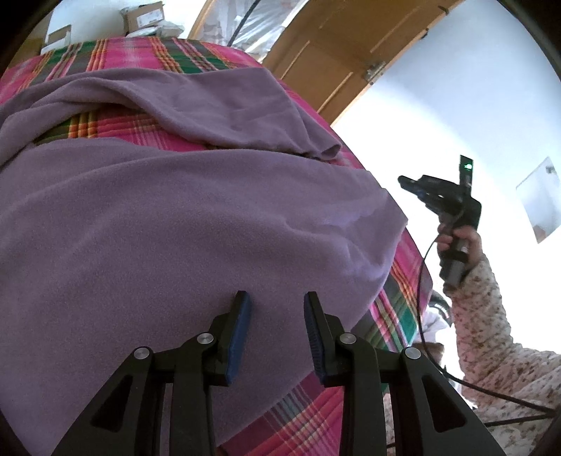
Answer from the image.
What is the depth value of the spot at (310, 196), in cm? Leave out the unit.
19.7
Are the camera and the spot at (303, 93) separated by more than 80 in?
No.
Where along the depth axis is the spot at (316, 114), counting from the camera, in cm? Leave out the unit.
38.6
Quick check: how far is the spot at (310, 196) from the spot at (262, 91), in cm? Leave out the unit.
15.8
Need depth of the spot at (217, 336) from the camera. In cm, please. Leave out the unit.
8.2
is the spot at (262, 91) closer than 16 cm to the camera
No.
